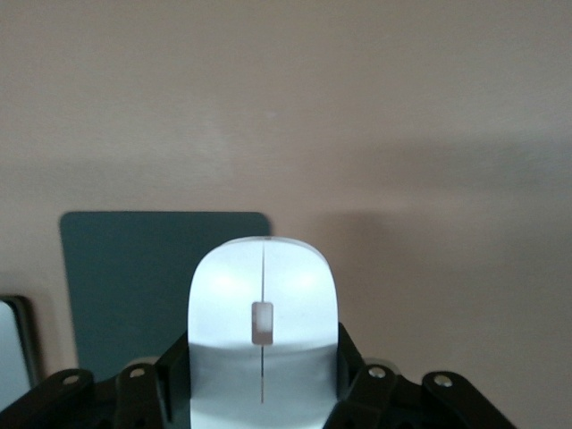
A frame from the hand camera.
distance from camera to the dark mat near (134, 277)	25 cm
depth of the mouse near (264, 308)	12 cm
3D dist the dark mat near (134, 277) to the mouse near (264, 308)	17 cm
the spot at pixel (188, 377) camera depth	13 cm
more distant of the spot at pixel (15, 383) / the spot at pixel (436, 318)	the spot at pixel (15, 383)
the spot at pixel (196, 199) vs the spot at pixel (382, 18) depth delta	3 cm
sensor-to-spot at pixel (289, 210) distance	23 cm
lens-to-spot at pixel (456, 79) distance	21 cm
